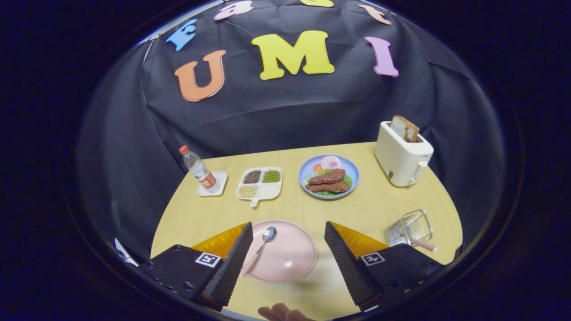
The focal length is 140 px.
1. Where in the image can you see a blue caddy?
There isn't a blue caddy in this view.
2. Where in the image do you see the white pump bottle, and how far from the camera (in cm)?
The camera can't see the white pump bottle from here.
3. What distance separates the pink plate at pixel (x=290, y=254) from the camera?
Around 28.1 cm
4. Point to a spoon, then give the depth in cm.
(x=260, y=249), 29.4 cm
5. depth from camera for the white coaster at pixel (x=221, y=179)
Around 52.5 cm
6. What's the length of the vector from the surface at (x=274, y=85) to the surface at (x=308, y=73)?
Around 17.0 cm
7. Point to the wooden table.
(x=378, y=205)
